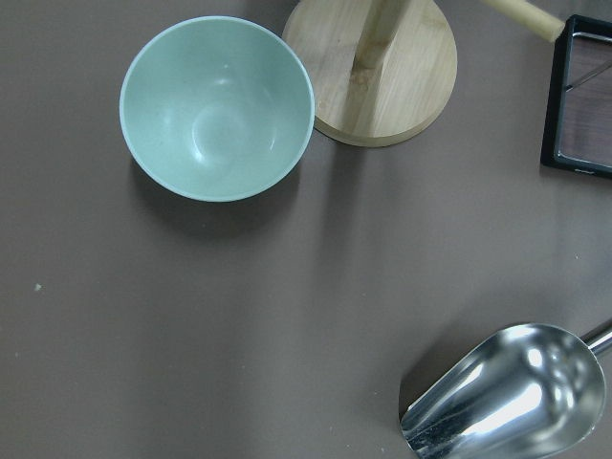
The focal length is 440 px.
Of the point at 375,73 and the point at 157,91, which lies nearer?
the point at 157,91

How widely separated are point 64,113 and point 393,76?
272mm

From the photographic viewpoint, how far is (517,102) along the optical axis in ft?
1.27

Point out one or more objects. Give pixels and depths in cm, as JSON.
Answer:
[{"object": "green bowl", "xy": [215, 104], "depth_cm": 35.7}, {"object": "metal scoop", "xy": [507, 392], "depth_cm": 33.4}]

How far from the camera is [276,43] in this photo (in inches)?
12.62

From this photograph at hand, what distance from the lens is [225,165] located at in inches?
13.92

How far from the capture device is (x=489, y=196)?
37.6 centimetres

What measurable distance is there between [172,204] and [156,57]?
4.34 inches

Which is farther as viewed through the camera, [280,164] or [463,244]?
[463,244]

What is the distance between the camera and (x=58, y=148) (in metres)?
0.36

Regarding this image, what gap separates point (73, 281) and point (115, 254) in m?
0.04

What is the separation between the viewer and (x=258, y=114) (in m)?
0.36

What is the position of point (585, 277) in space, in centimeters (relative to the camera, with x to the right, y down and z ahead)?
(23.6, 4.2, 37.4)

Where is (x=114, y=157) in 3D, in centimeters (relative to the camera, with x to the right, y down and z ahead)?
(-15.6, -5.7, 35.8)

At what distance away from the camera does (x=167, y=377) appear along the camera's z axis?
342 mm

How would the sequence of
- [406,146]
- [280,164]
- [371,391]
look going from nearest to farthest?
[280,164] < [371,391] < [406,146]

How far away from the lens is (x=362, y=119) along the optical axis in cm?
36.5

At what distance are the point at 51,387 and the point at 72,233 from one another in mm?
118
